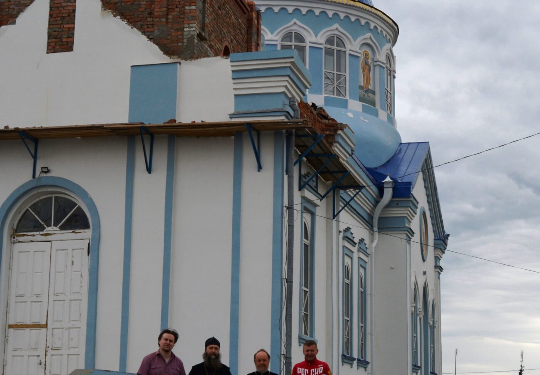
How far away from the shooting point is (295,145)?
15.0m

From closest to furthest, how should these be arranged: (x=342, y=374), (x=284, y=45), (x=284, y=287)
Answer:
(x=284, y=287) < (x=342, y=374) < (x=284, y=45)

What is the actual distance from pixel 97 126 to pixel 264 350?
5.38m

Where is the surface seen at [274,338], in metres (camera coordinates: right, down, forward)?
(0.07, 2.02, 13.99)

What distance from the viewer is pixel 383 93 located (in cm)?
2408

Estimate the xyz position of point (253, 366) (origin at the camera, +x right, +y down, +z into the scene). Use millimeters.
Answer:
(-221, 2406, 14032)

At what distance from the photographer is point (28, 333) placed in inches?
600

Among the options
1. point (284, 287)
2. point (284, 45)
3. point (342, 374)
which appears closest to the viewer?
point (284, 287)

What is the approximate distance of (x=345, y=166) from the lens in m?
16.7

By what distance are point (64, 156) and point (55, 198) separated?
0.65m

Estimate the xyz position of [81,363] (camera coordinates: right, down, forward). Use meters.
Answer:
(-2.65, 2.47, 14.82)

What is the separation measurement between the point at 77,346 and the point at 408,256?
894 centimetres

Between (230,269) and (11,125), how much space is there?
4.25 metres

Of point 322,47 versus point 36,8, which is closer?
point 36,8

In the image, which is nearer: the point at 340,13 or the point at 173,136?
the point at 173,136

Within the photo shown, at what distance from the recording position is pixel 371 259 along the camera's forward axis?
21.3 m

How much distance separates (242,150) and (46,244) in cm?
330

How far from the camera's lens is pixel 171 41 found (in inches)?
618

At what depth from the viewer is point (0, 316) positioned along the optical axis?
15354 mm

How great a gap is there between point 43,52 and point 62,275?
3.50 m

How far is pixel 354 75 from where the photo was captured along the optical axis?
23089 millimetres

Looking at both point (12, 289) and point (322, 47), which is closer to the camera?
point (12, 289)

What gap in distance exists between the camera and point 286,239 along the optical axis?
14.5 metres
